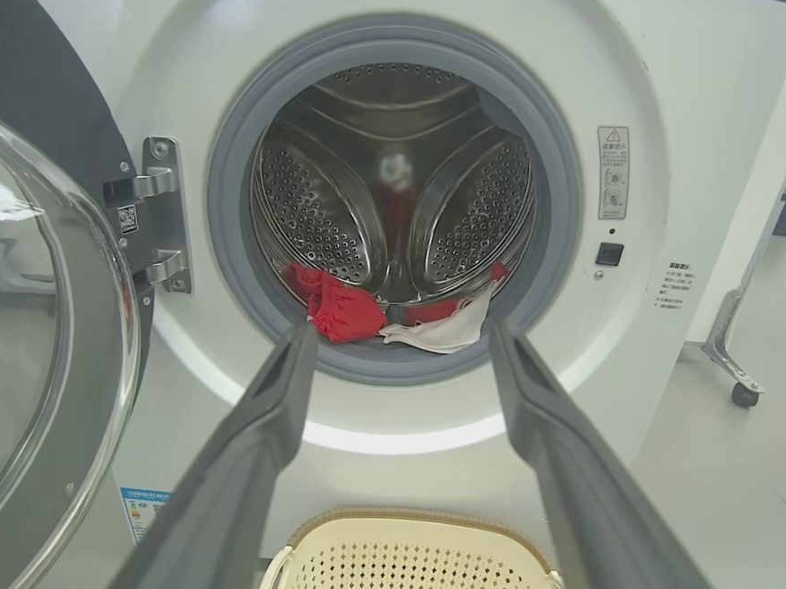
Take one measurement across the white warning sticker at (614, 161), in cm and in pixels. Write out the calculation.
Physical span ≈ 7.5 cm
Opposite edges: (614, 126), (614, 218)
Span in the image = 218 - 126 = 92 px
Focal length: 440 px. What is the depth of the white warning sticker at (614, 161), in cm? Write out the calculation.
Distance = focal length · physical span / span in the image = 440 · 7.5 / 92 = 35.9 cm
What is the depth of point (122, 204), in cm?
31.5
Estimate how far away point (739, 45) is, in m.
0.308
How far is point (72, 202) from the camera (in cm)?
21.9
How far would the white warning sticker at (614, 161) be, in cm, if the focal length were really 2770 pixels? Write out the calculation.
Distance = focal length · physical span / span in the image = 2770 · 7.5 / 92 = 225.8 cm
